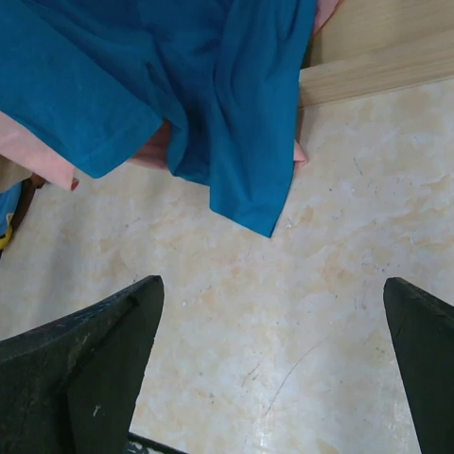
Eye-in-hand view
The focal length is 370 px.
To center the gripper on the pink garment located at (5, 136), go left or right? Left
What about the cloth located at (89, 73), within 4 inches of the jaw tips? No
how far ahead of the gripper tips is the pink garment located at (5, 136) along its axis 7.3 inches
